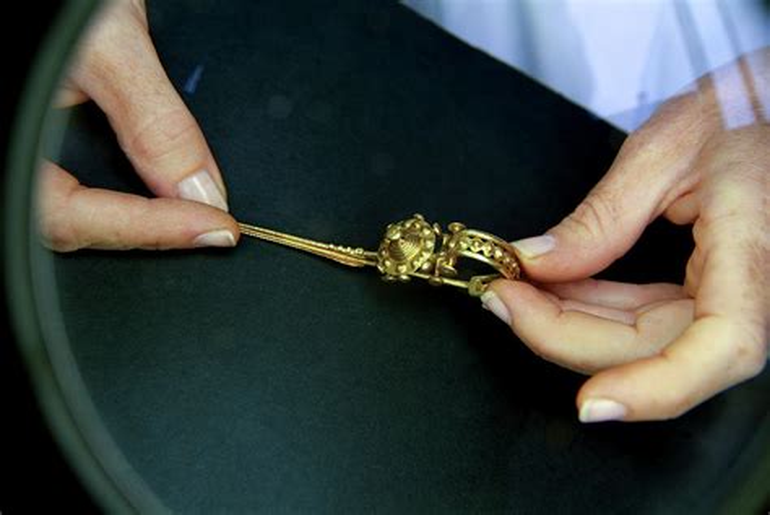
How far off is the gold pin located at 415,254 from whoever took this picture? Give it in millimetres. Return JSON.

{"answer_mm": 333}

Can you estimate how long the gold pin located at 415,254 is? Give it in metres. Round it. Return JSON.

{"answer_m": 0.07}

